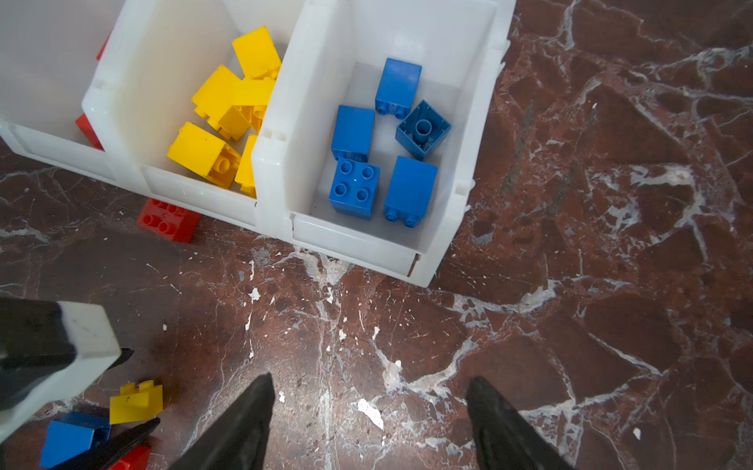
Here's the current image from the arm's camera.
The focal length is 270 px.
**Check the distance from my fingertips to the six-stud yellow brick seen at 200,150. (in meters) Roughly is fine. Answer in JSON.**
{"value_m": 0.21}

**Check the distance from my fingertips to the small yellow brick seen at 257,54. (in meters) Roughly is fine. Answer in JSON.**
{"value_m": 0.25}

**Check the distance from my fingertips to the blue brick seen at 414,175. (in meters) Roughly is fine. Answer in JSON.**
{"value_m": 0.15}

